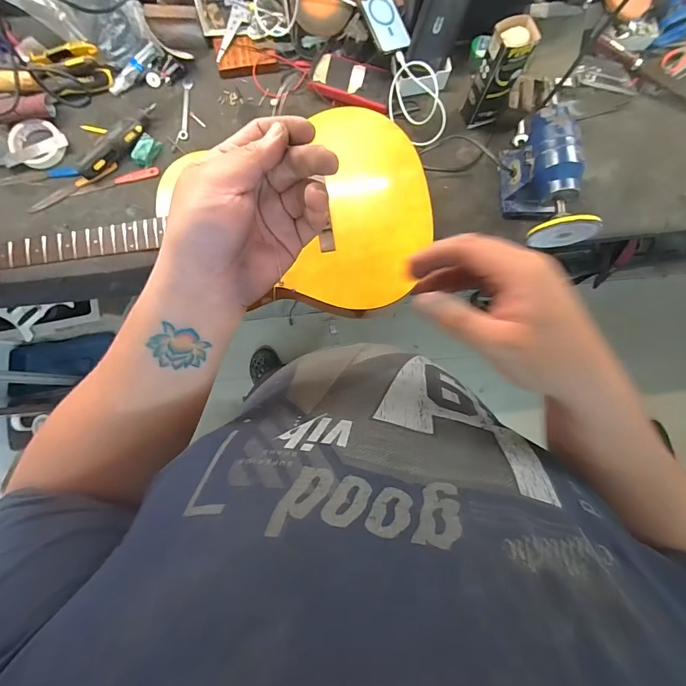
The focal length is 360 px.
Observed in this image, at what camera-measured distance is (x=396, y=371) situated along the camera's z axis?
364 millimetres

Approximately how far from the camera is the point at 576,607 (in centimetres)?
17.0

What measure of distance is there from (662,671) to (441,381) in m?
0.242

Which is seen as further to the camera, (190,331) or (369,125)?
(369,125)

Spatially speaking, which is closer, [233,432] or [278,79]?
[233,432]

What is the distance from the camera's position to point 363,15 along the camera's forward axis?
67.3 centimetres

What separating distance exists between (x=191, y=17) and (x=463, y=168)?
628 mm

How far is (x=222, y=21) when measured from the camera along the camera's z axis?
753mm

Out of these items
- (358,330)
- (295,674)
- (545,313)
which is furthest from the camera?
(358,330)

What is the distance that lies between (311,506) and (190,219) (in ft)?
0.610

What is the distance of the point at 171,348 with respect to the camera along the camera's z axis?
267 millimetres

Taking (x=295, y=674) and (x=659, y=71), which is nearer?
(x=295, y=674)

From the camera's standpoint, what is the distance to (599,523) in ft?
0.719

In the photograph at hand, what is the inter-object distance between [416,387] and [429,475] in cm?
11.4

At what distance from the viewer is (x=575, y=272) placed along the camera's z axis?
1.167 meters

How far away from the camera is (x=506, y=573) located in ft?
0.594

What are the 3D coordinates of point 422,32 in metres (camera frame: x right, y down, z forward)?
(0.153, -0.586, 0.657)

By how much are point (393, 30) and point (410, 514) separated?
0.850m

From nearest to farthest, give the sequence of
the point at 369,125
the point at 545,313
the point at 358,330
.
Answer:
1. the point at 545,313
2. the point at 369,125
3. the point at 358,330

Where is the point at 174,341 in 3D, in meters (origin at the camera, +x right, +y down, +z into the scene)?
(-0.120, -0.001, 0.265)

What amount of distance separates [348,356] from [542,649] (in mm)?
285

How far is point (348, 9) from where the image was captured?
0.687 meters

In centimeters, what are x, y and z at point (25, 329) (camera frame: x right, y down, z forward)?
(-101.8, -4.3, 121.4)
